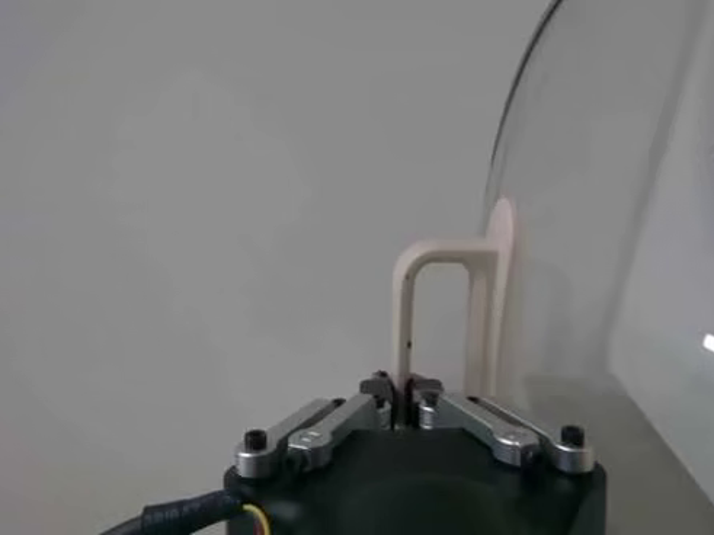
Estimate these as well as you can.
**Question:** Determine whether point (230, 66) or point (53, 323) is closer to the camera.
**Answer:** point (230, 66)

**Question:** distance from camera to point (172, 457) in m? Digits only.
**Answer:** 0.686

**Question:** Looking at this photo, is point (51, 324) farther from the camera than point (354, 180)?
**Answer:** Yes.

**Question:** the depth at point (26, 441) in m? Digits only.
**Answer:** 0.699

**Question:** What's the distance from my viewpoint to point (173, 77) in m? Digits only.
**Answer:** 0.524

